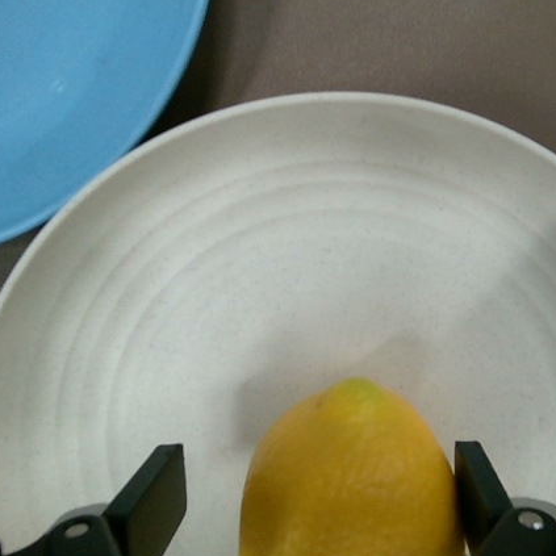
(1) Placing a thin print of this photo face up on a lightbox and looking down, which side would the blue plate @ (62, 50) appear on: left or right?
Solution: left
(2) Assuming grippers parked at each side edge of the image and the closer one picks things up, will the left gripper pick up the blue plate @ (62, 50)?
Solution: yes
